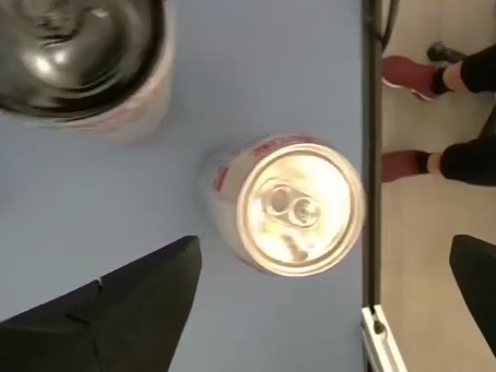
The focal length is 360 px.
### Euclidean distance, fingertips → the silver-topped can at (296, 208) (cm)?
About 3.9 cm.

